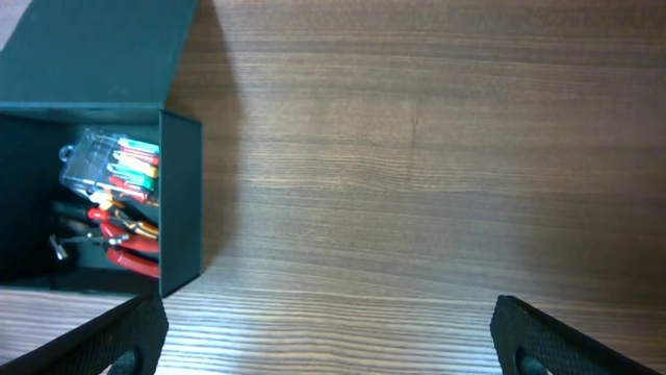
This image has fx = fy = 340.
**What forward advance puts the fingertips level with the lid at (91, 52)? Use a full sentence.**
The lid at (91, 52) lies ahead of the gripper tips, along the gripper axis, by 295 millimetres.

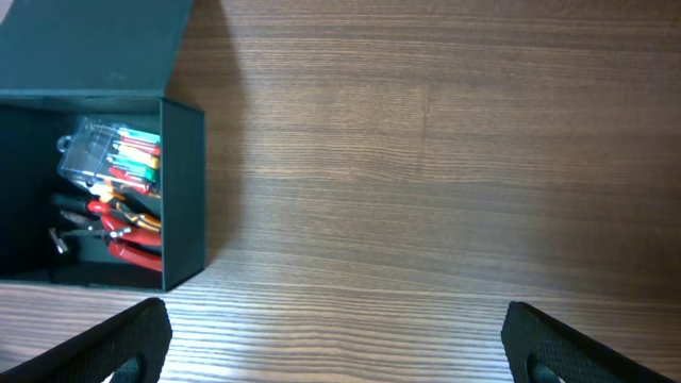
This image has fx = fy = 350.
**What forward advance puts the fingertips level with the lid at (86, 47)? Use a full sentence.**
The lid at (86, 47) lies ahead of the gripper tips, along the gripper axis, by 284 millimetres.

